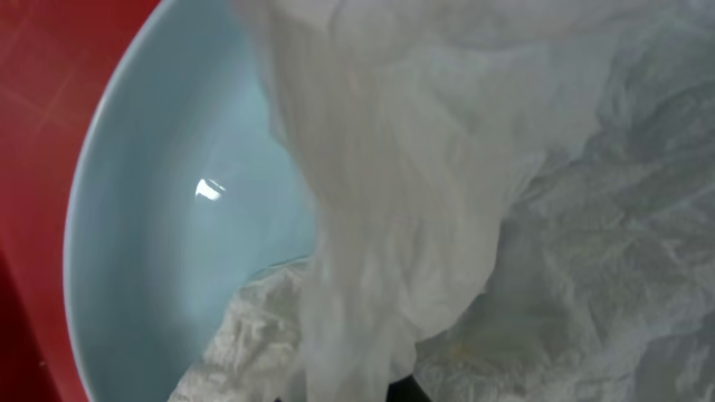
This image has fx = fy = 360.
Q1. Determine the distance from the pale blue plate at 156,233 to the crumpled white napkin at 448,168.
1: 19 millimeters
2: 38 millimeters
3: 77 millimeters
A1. 3

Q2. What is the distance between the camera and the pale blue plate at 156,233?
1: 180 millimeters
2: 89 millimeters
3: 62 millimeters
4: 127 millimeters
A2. 2

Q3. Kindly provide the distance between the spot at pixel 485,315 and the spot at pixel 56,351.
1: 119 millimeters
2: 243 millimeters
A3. 1

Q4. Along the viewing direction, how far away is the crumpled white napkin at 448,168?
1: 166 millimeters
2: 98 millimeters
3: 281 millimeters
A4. 2

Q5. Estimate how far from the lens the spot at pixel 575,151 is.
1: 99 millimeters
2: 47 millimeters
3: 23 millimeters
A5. 1

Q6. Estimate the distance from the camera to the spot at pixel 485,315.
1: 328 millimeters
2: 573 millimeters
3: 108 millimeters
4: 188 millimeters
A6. 3

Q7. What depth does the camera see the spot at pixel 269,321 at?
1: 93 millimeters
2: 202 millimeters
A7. 1

